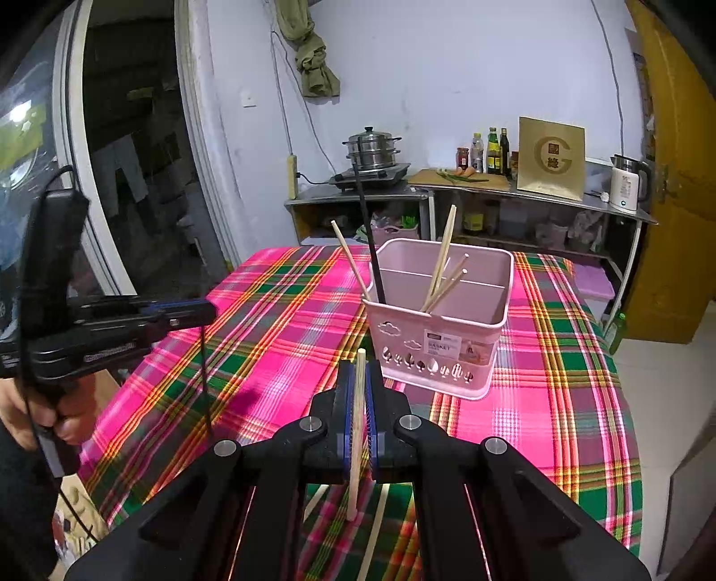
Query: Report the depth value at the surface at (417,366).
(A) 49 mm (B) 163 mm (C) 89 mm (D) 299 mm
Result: (D)
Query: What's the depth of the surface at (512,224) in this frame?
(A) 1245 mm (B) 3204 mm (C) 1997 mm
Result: (A)
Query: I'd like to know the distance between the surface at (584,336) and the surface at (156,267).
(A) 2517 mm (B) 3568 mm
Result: (B)
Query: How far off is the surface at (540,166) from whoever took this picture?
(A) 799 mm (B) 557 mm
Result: (A)
